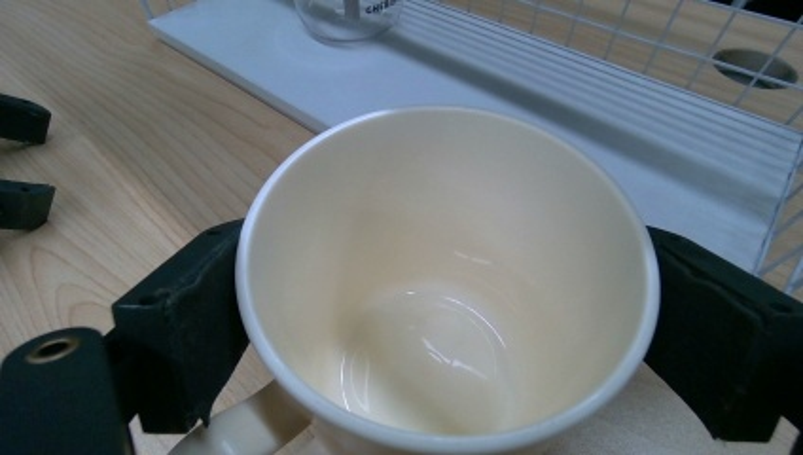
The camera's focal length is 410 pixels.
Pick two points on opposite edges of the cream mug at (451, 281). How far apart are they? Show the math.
Physical span ≈ 7.9 cm
Edge pixels: (235, 281), (658, 281)
Span in pixels = 658 - 235 = 423 px
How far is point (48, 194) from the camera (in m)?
0.197
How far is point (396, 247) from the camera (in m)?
0.132
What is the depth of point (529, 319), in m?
0.119
